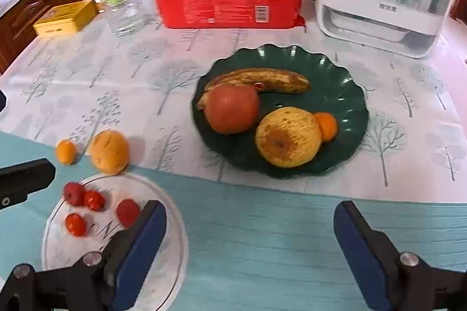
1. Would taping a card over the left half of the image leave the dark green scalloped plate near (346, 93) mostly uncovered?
yes
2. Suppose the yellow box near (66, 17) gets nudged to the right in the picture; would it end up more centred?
yes
